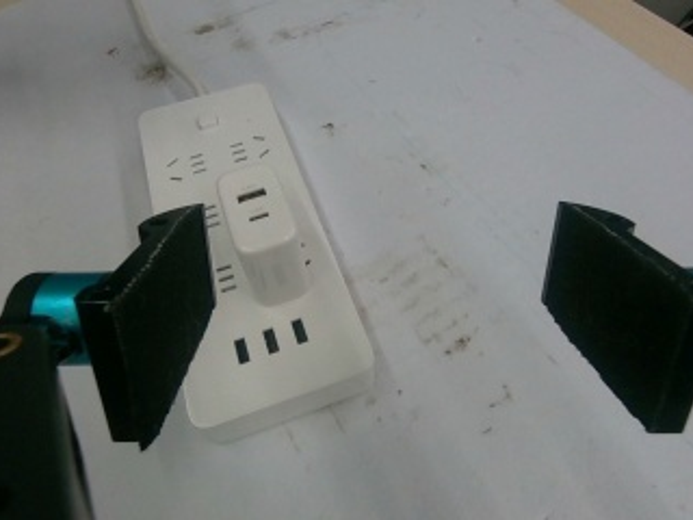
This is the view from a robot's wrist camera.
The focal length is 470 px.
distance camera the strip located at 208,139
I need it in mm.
289
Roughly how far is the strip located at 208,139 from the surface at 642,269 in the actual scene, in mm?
258
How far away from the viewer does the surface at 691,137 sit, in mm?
312
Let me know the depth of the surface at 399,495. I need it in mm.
206
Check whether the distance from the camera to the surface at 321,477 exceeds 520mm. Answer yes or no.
no
